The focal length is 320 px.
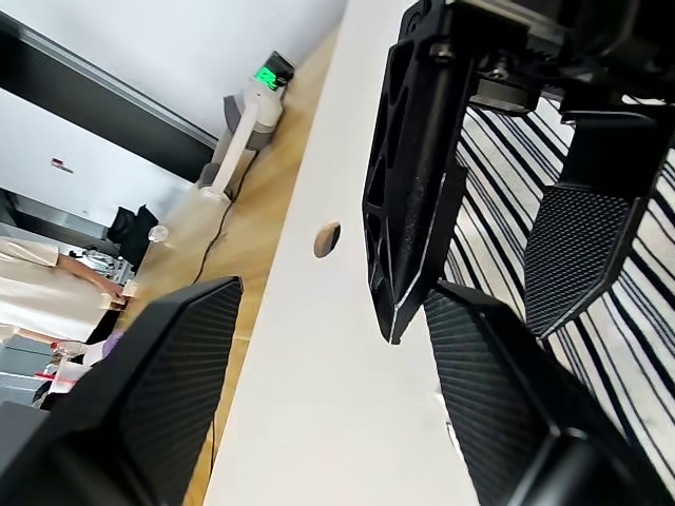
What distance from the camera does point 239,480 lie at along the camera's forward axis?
34.1 centimetres

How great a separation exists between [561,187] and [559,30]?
56 mm

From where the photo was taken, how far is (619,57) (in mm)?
69

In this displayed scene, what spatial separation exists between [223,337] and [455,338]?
0.06m

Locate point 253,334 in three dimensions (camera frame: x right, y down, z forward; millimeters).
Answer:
(-120, 88, 442)

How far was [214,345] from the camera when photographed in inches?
3.24

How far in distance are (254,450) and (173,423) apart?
0.32 metres

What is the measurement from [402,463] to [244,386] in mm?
262

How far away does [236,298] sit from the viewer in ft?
0.32

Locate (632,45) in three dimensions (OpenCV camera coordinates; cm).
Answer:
(6.3, -4.8, 6.7)

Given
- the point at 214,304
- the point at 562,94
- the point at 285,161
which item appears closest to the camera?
the point at 214,304

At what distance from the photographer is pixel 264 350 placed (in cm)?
40.3

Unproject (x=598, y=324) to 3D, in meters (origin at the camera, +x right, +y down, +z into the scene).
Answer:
(0.122, 0.025, 0.151)

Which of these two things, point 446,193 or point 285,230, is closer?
point 446,193

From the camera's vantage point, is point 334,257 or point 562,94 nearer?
point 562,94

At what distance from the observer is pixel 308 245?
1.357 feet

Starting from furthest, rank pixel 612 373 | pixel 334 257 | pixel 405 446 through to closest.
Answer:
pixel 334 257, pixel 405 446, pixel 612 373

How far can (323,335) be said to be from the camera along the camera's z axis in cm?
32.0

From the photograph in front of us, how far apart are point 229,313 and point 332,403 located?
212mm

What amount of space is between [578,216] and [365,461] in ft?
0.68

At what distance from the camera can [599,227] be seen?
10.0 centimetres

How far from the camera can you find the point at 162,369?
0.06 m

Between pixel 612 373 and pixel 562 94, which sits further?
pixel 612 373
